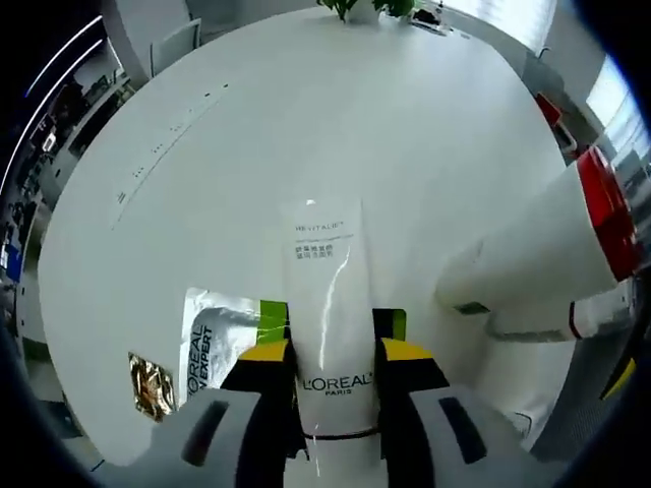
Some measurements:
What is the depth value of the spot at column 307, row 247? Report lengths in inches. No need to be exact. Tell me briefly. Answer: 6 inches or so.
Tell me how far into the scene the spot at column 242, row 73 sits, measured from the camera. Report lengths in inches. No need to be exact. Answer in a sentence. Answer: It's about 10 inches away.
Quick one: depth of the spot at column 329, row 157? Report lengths in inches. No need to be exact. Tell me briefly. Answer: 7 inches, roughly.
